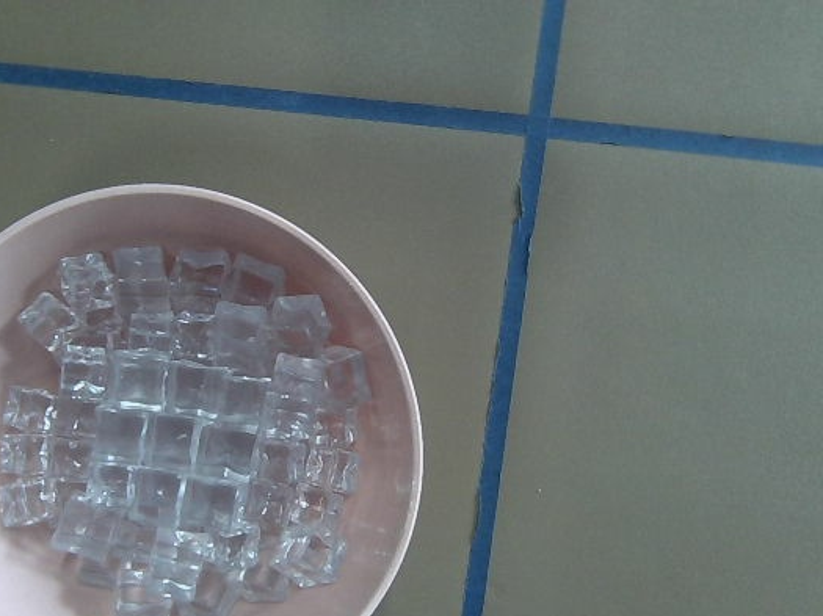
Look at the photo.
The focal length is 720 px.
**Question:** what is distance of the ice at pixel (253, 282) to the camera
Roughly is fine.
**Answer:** 32 centimeters

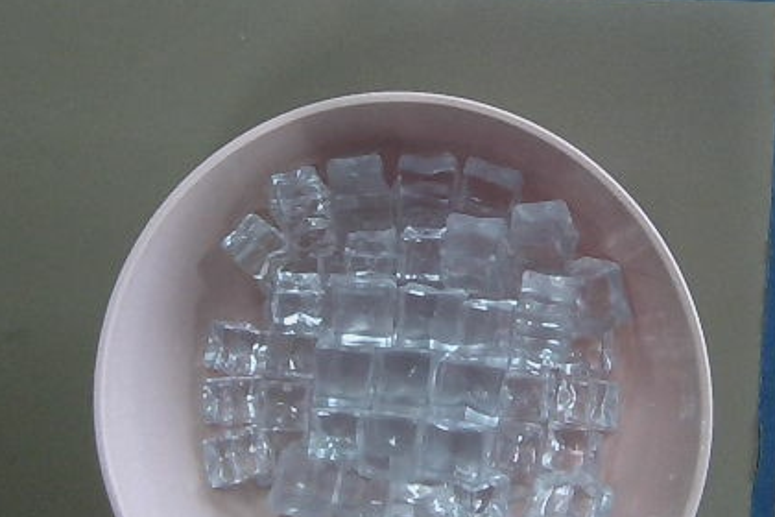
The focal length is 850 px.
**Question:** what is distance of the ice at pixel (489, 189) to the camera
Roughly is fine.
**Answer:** 33 centimeters

